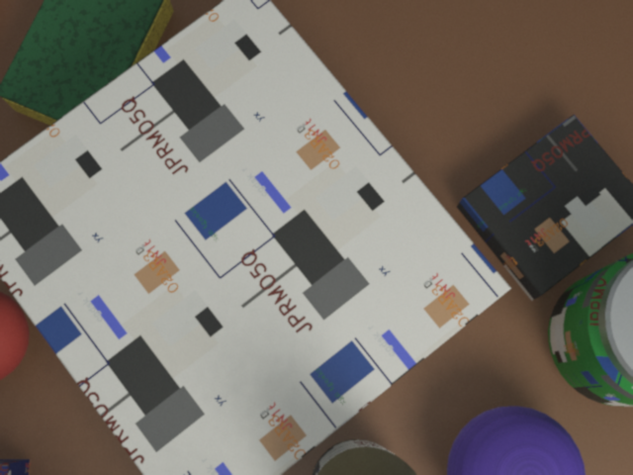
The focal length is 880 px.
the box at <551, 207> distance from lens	52.5 centimeters
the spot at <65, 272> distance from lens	46.2 centimeters
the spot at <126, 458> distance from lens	52.2 centimeters
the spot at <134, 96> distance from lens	48.1 centimeters
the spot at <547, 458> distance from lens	45.2 centimeters
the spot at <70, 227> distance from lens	46.7 centimeters
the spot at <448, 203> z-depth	55.2 centimeters
